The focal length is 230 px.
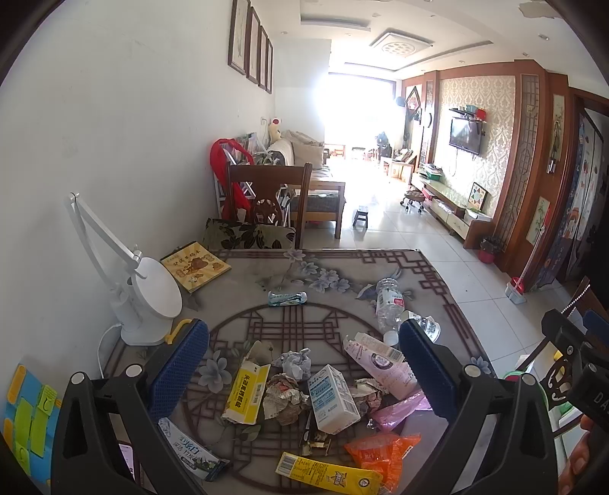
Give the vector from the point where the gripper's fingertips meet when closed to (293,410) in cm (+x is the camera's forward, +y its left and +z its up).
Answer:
(16.7, 1.6, -19.7)

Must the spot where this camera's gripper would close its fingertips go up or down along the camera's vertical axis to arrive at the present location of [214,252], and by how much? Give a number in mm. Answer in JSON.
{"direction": "up", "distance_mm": 50}

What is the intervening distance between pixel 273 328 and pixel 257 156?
1304 mm

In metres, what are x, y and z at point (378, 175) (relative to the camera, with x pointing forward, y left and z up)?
(4.480, -1.531, 1.674)

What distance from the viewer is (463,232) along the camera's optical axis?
91.23 inches

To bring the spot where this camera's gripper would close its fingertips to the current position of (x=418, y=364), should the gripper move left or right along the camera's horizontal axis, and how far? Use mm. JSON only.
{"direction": "right", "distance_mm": 50}

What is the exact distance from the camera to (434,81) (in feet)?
8.938

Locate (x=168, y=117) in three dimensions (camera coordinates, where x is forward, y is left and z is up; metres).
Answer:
(0.610, 0.477, 0.485)

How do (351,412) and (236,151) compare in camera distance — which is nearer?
(351,412)

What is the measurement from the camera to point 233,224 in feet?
3.060

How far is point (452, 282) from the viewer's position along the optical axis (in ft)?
5.878

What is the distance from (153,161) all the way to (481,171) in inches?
130.83

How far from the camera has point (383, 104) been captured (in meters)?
4.267

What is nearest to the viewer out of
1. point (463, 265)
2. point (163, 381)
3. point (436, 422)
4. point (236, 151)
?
point (163, 381)

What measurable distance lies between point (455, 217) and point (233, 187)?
103.30 inches

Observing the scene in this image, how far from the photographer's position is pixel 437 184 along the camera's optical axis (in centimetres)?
313.5

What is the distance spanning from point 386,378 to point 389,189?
13.314 feet

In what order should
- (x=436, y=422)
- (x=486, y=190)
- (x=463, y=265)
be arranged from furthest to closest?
1. (x=486, y=190)
2. (x=463, y=265)
3. (x=436, y=422)

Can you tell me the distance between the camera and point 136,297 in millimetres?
406

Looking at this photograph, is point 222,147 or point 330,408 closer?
point 330,408

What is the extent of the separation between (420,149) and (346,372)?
4.572 meters

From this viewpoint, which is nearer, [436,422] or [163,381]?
[163,381]

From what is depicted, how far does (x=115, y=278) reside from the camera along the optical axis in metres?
0.390

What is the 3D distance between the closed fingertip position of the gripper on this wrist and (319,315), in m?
0.417

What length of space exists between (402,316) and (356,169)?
4948mm

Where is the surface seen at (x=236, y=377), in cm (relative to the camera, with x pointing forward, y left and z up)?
(36.3, 11.9, -21.3)

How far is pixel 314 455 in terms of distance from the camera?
0.886 ft
